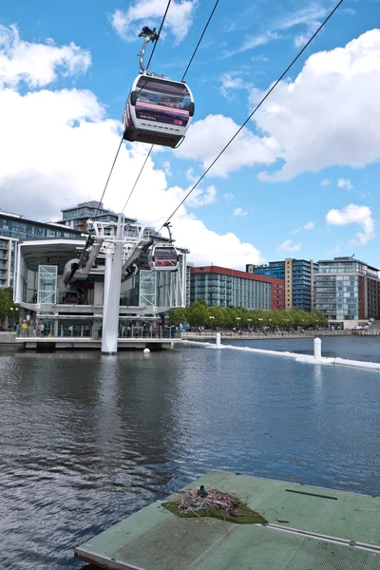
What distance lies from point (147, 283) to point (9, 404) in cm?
3822

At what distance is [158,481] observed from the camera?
394 inches

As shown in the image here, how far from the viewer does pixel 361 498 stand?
325 inches

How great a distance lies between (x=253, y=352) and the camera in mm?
57094

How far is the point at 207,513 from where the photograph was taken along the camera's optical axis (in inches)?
294

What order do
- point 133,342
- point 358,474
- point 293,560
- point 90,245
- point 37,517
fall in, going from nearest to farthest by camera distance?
point 293,560, point 37,517, point 358,474, point 90,245, point 133,342

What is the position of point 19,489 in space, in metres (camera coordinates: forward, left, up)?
(9.61, 3.41, -4.10)

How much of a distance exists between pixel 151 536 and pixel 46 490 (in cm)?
366

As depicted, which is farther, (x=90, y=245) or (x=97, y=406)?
(x=90, y=245)

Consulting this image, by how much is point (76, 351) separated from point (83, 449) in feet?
130

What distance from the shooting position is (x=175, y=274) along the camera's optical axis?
5969 centimetres

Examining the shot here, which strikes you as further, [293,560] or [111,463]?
[111,463]

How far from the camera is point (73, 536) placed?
7.65 m

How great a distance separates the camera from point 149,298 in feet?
187

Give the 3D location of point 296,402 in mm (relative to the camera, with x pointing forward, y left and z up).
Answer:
(20469, -4559, -5005)

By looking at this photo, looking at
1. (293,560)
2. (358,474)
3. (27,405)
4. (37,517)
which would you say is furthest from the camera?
(27,405)

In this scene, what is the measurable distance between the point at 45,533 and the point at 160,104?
1371cm

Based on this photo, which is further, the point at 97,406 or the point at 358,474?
the point at 97,406

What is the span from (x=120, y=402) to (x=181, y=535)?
13.0 m

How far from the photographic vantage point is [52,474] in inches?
412

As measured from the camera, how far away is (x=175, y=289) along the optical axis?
58.5 meters

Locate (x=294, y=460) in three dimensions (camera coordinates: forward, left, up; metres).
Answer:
(11.55, -2.53, -4.22)

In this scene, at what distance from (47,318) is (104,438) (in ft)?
148
